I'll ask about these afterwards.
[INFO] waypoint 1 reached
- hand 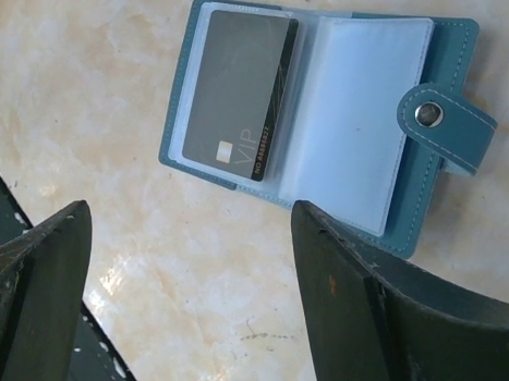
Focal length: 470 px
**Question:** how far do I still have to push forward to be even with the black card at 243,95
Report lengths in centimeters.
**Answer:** 10.3 cm

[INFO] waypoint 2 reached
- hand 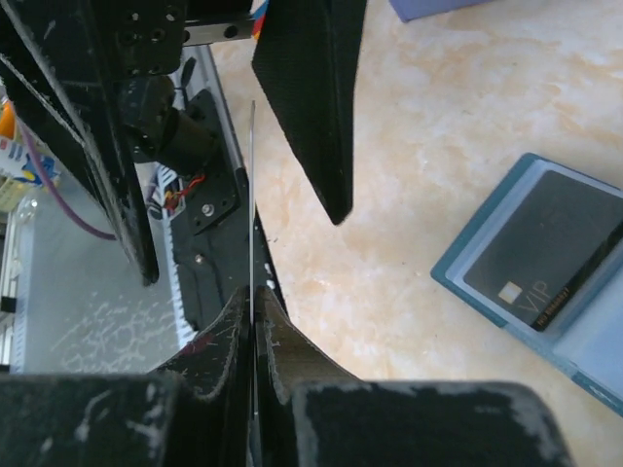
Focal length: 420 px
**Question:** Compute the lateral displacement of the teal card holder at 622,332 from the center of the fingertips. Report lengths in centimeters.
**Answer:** Right by 18.5 cm

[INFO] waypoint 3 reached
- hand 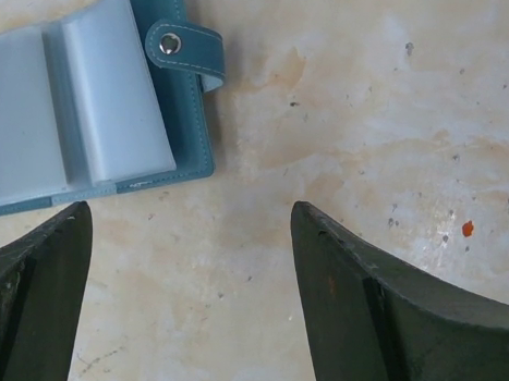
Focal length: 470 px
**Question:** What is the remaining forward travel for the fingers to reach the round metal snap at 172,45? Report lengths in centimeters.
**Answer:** 9.0 cm

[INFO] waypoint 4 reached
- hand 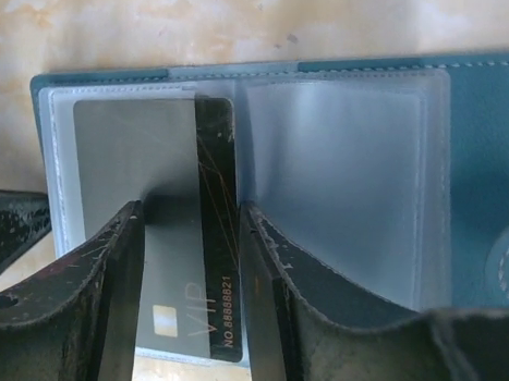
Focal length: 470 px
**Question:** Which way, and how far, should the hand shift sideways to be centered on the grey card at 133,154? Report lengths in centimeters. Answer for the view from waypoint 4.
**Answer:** Left by 1.9 cm

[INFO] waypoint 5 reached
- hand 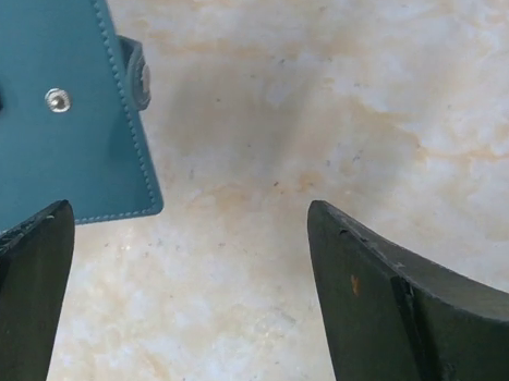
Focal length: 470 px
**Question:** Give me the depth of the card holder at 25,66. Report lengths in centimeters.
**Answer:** 15.3 cm

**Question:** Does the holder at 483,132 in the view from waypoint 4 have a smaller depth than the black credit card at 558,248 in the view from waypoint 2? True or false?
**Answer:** True

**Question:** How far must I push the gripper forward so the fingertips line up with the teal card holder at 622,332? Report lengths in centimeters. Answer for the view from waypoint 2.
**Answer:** 1.8 cm

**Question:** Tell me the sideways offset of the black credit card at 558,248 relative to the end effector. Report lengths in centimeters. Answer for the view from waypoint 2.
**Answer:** Right by 17.2 cm

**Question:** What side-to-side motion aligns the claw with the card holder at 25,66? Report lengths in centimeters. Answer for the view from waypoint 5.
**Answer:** Left by 5.4 cm

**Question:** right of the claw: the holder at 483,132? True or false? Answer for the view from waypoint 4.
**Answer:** True

